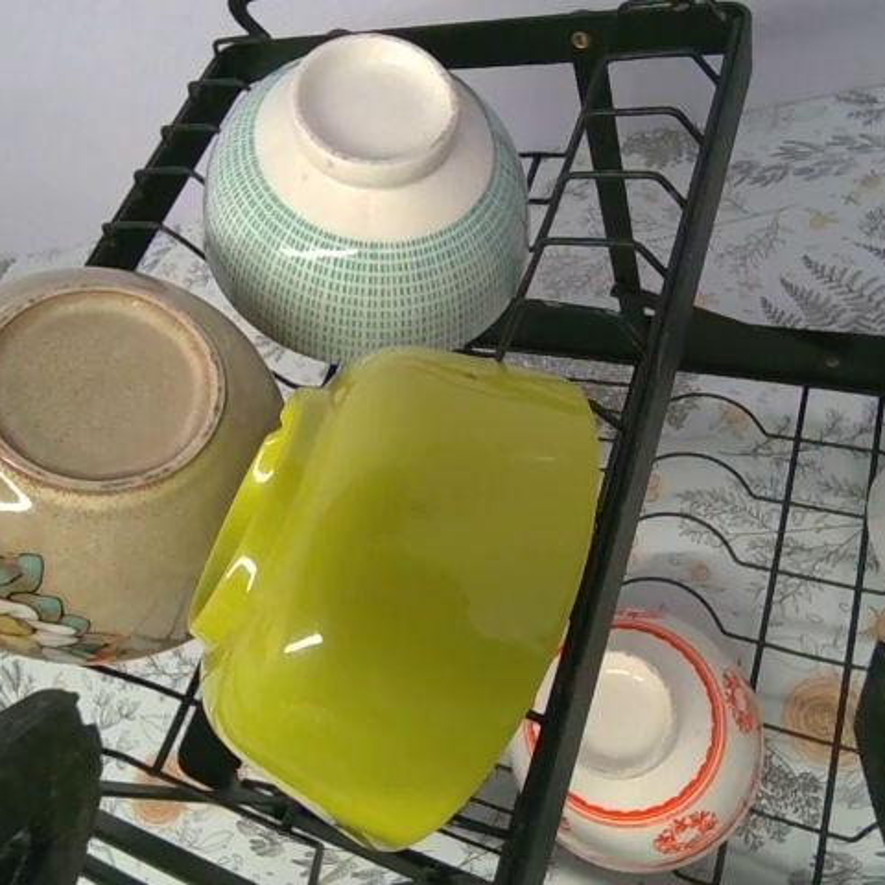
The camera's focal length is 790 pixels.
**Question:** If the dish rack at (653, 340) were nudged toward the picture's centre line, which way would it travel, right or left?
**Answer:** left

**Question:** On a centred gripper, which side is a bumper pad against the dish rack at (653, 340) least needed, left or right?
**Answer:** left

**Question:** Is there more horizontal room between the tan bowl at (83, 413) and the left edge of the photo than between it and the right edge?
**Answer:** no

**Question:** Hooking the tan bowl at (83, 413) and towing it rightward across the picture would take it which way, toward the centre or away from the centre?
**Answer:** toward the centre

